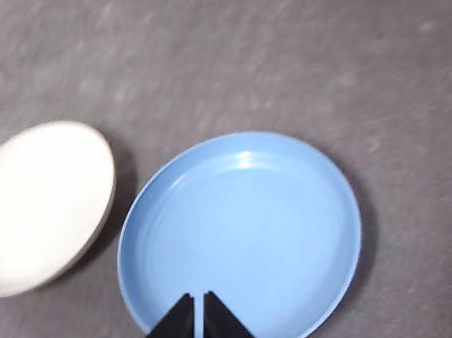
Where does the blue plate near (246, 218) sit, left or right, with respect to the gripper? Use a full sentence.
From the hand's current position, the blue plate near (246, 218) is to the right.

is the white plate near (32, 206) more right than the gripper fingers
No

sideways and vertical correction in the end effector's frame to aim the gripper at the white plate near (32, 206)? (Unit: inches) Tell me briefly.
Move 6.9 inches left and 4.3 inches down.

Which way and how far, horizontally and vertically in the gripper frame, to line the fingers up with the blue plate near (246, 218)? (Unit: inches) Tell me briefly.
Move 1.7 inches right and 3.3 inches down.

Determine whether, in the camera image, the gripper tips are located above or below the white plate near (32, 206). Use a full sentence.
In the camera image, the gripper tips are below the white plate near (32, 206).

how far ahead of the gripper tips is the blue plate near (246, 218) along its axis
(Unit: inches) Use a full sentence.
Ignoring sideways offset, the blue plate near (246, 218) is ahead of the fingertips along the gripper's pointing direction by 9.8 inches.

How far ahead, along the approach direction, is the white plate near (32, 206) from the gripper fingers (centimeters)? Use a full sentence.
The white plate near (32, 206) lies ahead of the gripper tips, along the gripper axis, by 34.5 centimeters.

